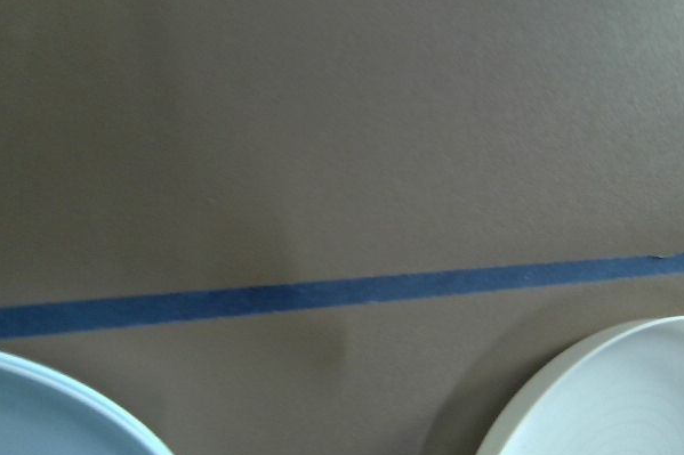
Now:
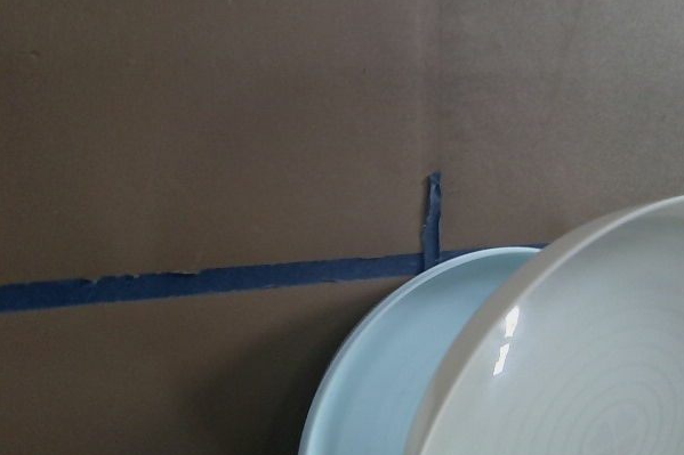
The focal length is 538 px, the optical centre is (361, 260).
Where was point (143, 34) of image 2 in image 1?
out of view
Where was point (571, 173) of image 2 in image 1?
[60, 175]
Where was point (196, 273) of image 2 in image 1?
out of view
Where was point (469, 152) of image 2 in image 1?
out of view
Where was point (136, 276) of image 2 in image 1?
out of view
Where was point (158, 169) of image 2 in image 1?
out of view
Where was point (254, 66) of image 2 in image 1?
out of view
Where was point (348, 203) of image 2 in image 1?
out of view
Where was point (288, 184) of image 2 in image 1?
out of view
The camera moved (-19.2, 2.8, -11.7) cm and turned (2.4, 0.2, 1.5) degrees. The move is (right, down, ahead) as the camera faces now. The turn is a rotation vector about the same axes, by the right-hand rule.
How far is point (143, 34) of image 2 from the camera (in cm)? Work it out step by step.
Same point in image 1: out of view, so can't triangulate
Depth by eye ≈ 19.3 cm
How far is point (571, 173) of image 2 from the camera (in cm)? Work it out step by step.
Same point in image 1: (60, 175)
Lens distortion: small
With the camera's turn undone = (60, 175) rotated by (-2.4, -0.2, -1.5) degrees = (57, 206)
Disparity in x = 57 − 571 = -514 px
Pixels from centre = 57 − 361 = -304 px
Depth = (focal length × move right − pixels from centre × move ahead) ÷ disparity = (538 × (-19.2) − (-304) × (-11.7)) ÷ (-514) = (-10329.6 − 3556.8) ÷ (-514) = -13886.4 ÷ (-514) = 27.0 cm
